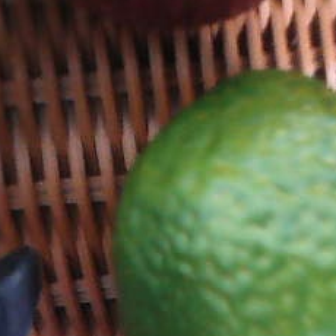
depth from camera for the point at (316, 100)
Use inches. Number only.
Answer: 4.2
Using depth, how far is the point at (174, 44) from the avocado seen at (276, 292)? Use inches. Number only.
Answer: 2.6
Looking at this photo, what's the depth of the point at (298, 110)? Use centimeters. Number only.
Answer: 10.4
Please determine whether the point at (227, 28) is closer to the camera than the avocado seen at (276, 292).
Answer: no
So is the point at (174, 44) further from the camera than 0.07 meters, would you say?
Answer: yes
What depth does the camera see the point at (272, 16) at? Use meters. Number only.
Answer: 0.143
